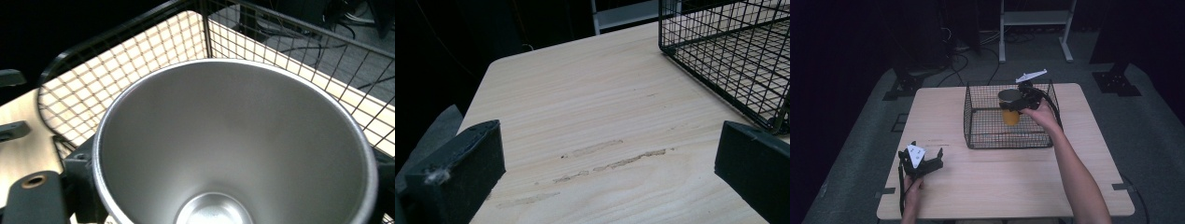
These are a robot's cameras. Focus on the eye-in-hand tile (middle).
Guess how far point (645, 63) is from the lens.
Looks like 0.324 m.
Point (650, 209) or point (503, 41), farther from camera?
It's point (503, 41).
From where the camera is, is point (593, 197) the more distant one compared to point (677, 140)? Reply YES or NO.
NO
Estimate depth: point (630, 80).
Roughly 0.290 m.
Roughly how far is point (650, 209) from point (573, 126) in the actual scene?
About 0.116 m apart.
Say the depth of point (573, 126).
Its depth is about 0.233 m.
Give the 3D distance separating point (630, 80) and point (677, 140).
It comes to 0.120 m.
